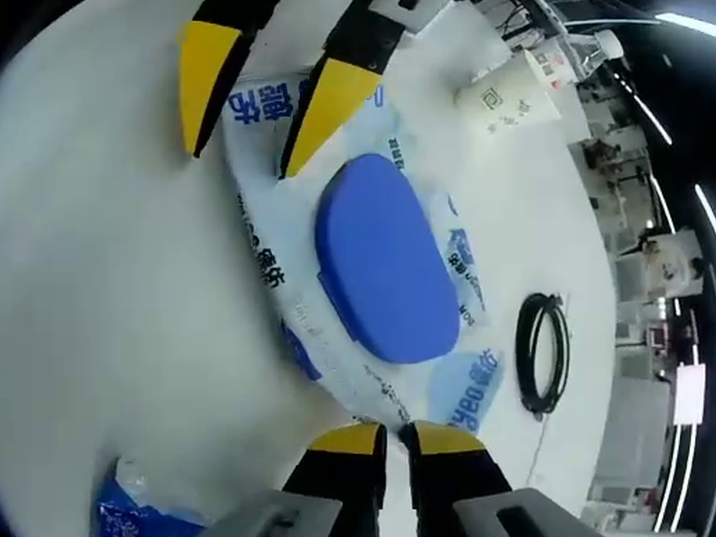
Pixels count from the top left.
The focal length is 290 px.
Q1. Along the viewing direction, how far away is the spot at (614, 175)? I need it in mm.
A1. Estimated at 3517 mm.

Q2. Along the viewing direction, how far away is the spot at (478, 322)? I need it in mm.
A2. Estimated at 178 mm.

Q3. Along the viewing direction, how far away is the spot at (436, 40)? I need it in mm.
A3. Estimated at 255 mm.

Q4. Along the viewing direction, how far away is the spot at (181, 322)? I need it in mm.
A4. Estimated at 95 mm.

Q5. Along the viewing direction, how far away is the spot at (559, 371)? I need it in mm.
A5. Estimated at 263 mm.

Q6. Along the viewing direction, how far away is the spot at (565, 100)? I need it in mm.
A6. Estimated at 1329 mm.

